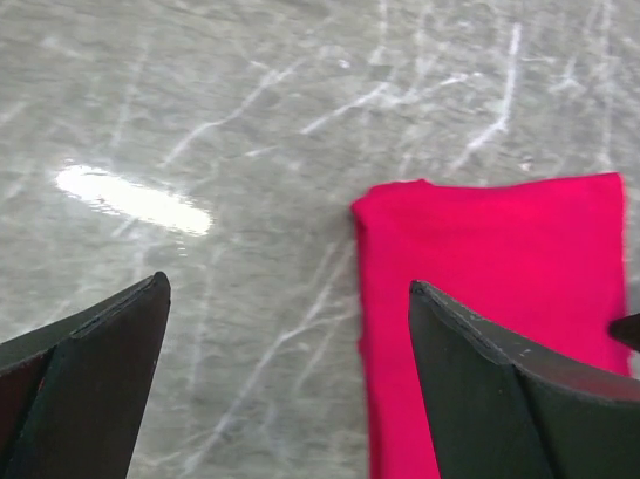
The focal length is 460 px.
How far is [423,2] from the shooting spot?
37.8cm

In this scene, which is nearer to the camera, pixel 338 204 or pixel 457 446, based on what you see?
pixel 457 446

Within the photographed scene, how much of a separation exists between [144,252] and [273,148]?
116 mm

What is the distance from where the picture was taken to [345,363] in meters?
0.335

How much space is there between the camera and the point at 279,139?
33.3 cm

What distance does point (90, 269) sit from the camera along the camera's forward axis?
29.0cm

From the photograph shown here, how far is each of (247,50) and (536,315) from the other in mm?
302

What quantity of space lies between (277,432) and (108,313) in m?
0.241

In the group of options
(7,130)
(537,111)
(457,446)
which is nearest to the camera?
(457,446)

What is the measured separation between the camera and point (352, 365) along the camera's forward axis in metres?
0.336

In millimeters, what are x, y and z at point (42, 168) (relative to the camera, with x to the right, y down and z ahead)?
(-178, -46, 286)

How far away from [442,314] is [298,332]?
0.725 ft

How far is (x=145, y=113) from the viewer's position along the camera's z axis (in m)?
0.307

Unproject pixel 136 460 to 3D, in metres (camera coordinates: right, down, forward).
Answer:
(-0.118, 0.142, 0.289)

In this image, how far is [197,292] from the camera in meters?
0.308

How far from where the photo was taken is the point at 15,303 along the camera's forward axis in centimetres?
27.5

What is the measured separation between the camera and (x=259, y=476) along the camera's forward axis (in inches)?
12.26

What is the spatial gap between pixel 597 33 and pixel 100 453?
1.682ft

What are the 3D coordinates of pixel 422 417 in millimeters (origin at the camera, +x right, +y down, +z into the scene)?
(74, 129, 334)

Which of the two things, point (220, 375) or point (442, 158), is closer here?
point (220, 375)

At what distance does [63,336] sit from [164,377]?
0.225 m

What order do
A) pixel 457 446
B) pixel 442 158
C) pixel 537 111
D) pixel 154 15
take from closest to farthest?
pixel 457 446, pixel 154 15, pixel 442 158, pixel 537 111

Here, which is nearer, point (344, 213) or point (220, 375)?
point (220, 375)
